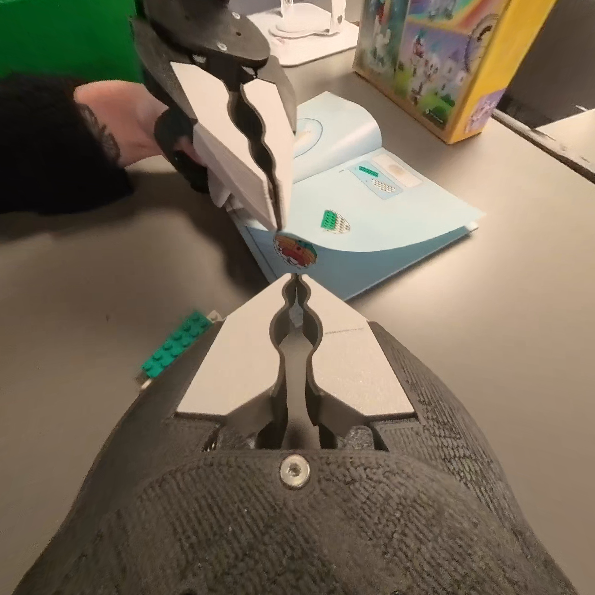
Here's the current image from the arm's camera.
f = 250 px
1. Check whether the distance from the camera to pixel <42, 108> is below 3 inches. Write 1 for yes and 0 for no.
0
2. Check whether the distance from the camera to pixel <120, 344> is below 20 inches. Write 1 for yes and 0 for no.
1
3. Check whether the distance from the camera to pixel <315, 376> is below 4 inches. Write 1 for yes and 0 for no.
1
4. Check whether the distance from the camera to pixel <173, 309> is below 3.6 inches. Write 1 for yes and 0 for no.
0
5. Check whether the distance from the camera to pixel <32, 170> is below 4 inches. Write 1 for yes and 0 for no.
0
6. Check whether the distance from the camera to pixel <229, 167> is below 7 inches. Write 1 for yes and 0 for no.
1
